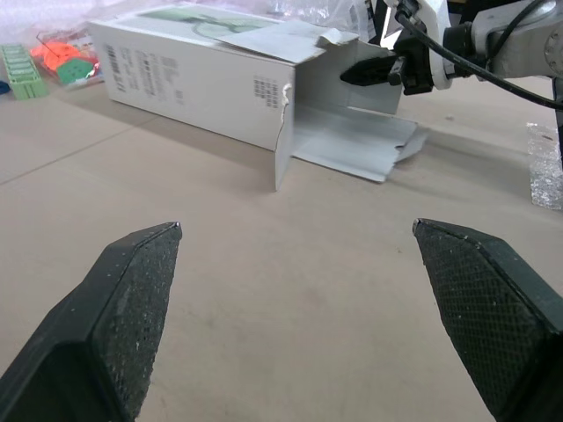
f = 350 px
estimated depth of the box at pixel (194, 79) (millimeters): 323
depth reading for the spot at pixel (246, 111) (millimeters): 315
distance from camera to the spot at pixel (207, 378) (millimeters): 153
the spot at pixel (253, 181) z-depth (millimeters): 284
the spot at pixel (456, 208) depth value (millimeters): 273
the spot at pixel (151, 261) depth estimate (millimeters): 79
